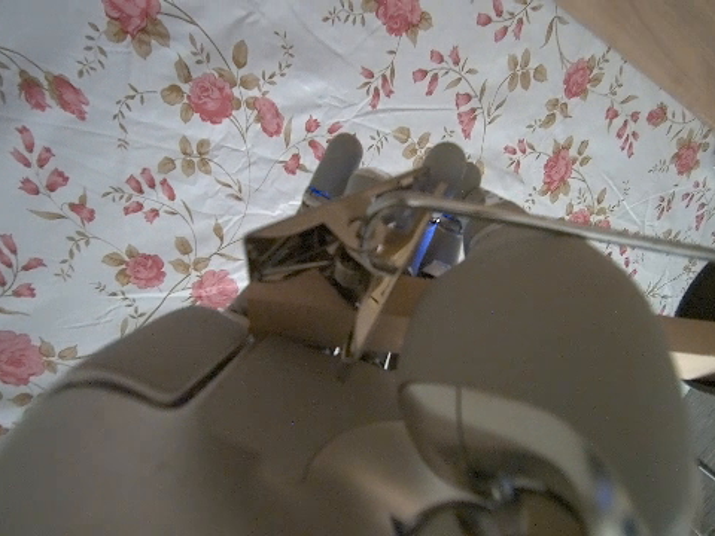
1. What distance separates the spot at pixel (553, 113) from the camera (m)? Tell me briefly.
It's roughly 0.495 m from the lens.
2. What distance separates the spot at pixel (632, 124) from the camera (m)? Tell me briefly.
It's roughly 0.532 m from the lens.
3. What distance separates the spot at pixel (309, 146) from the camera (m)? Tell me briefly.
It's roughly 0.443 m from the lens.
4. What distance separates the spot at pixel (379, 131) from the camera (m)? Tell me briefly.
It's roughly 0.453 m from the lens.
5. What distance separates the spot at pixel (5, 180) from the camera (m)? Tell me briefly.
It's roughly 0.394 m from the lens.
